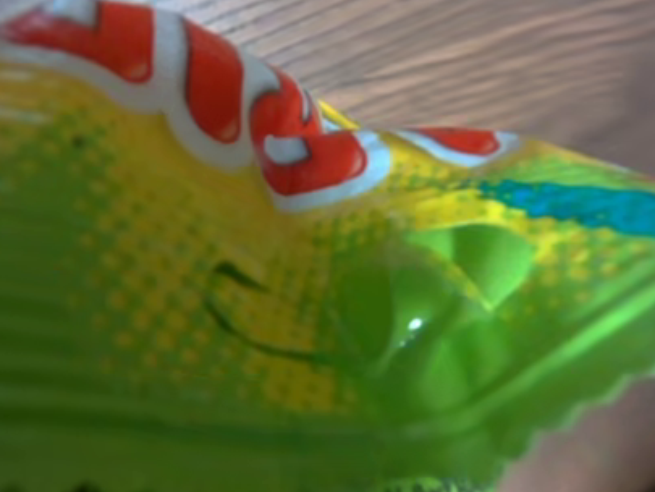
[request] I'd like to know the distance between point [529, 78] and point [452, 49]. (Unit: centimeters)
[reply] 5.3 cm
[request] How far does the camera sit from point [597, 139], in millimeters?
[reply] 332 mm
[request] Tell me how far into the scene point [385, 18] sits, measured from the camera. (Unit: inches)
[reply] 10.2 in
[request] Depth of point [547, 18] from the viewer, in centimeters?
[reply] 29.9 cm
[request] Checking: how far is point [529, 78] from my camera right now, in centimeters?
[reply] 30.2 cm
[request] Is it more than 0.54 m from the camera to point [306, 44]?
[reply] no
